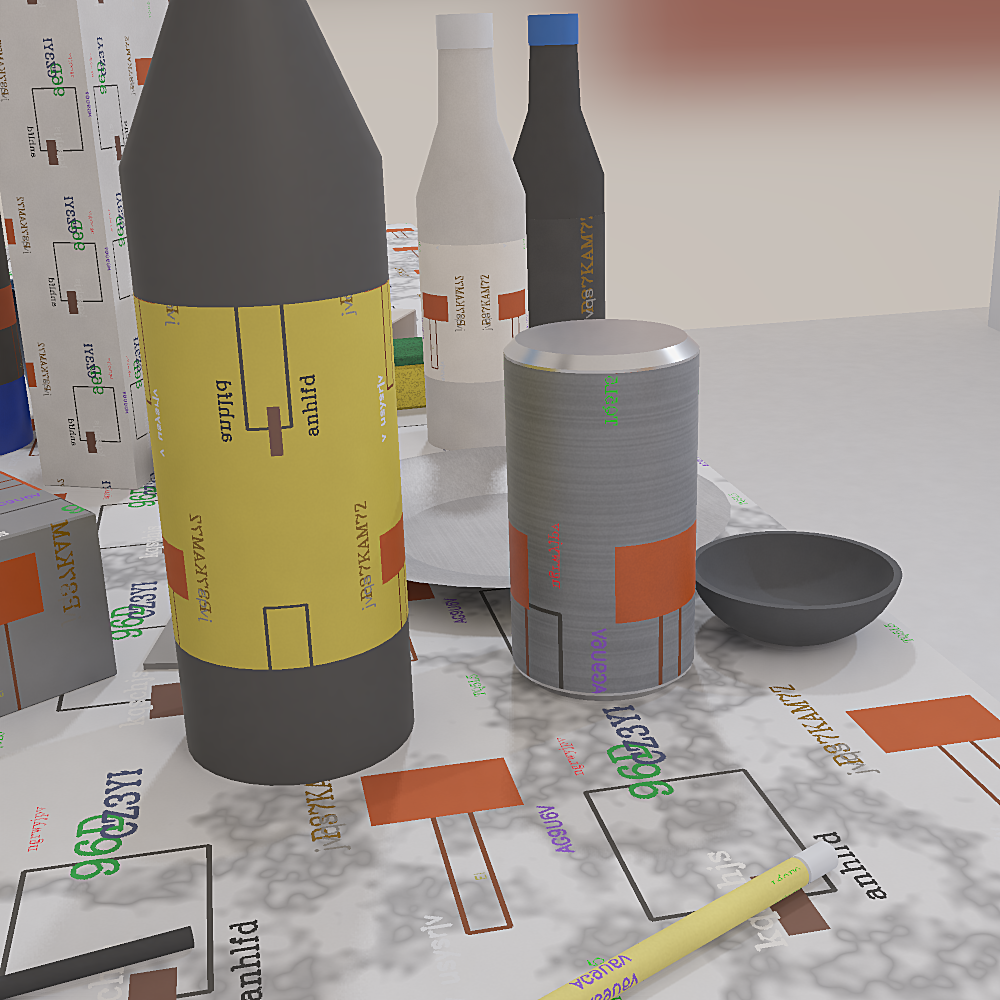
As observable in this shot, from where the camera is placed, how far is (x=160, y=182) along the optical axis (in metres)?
0.362

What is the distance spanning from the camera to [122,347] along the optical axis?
0.680 meters

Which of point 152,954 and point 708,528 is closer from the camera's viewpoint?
point 152,954

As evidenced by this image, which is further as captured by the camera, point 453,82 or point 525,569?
point 453,82

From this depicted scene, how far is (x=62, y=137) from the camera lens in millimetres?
648

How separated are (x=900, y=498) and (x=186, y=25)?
323.5cm

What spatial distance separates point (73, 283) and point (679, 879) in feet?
1.498

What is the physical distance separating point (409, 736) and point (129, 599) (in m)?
0.177

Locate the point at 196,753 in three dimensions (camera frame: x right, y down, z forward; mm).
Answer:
(-98, 81, 430)

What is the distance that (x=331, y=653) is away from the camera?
1.333 feet

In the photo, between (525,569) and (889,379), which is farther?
(889,379)

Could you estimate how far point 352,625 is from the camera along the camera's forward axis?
1.338 ft

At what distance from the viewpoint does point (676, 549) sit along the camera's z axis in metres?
0.451

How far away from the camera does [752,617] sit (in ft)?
1.579

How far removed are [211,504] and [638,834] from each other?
0.512 feet

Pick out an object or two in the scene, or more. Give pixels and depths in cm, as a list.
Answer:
- can [602,505]: 43.6 cm

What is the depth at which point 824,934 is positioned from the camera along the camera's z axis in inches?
13.39

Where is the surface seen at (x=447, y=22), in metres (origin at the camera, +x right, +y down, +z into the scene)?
(-0.027, -0.247, 0.692)
